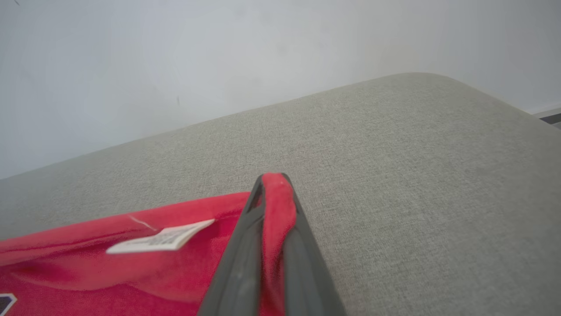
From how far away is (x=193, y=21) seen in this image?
386 millimetres

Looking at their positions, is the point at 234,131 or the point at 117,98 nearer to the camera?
the point at 234,131

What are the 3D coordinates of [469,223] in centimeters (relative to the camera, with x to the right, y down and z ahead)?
(11.9, 3.1, 13.2)

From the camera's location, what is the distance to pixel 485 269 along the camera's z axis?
0.369 ft

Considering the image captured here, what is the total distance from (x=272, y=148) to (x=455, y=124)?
18.5 centimetres

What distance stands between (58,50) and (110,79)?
0.335ft

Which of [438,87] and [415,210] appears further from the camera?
[438,87]

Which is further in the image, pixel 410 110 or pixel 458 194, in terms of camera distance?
pixel 410 110

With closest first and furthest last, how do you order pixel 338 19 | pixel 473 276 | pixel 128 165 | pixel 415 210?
pixel 473 276, pixel 415 210, pixel 128 165, pixel 338 19

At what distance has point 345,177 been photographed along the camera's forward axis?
17.8 centimetres

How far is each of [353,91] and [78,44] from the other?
519 millimetres

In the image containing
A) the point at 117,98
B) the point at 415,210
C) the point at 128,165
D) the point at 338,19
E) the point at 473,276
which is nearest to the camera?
the point at 473,276

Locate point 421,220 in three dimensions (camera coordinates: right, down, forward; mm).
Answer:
(92, 30, 140)

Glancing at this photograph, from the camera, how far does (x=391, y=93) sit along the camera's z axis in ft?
0.939

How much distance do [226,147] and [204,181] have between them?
0.059 metres

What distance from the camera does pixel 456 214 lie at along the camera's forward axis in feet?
0.451

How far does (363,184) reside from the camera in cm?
16.9

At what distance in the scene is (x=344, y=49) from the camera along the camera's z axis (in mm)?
435

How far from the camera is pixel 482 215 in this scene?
0.134 meters

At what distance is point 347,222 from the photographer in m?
0.148

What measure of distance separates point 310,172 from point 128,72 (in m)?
0.461

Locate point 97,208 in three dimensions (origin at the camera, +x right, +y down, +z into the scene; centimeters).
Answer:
(-18.9, 3.5, 21.1)

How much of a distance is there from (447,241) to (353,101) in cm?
21.1
